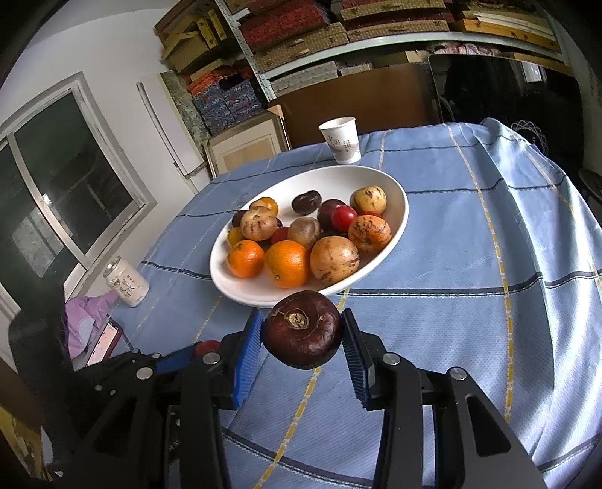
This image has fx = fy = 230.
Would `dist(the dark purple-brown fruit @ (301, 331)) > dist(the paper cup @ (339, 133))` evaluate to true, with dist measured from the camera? no
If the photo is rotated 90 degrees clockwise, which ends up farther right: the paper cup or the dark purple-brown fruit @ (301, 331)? the paper cup
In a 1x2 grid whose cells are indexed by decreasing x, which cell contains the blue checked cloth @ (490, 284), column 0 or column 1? column 0
